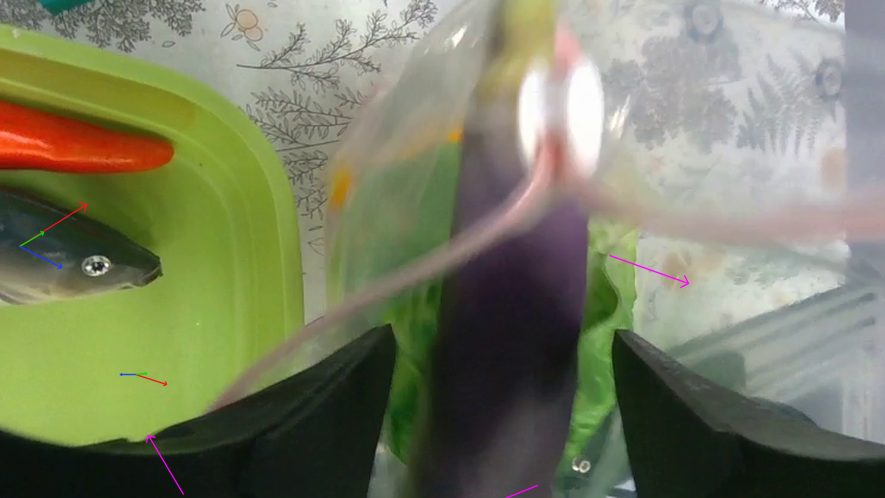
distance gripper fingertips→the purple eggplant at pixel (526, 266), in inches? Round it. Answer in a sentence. From the fingertips, the distance to the purple eggplant at pixel (526, 266) comes to 1 inch.
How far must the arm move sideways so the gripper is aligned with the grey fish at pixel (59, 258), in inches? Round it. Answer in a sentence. In the left-right direction, the grey fish at pixel (59, 258) is displaced from the claw by 8 inches left.
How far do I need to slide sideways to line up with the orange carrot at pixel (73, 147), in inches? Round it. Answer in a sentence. The lateral move that lines the hand up with the orange carrot at pixel (73, 147) is 8 inches left.
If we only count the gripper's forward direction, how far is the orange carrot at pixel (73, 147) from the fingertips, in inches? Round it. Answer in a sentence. Measured along the approach axis, the fingertips are short of the orange carrot at pixel (73, 147) by 4 inches.
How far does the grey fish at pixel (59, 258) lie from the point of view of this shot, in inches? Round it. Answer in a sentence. The grey fish at pixel (59, 258) is at a depth of 9 inches.
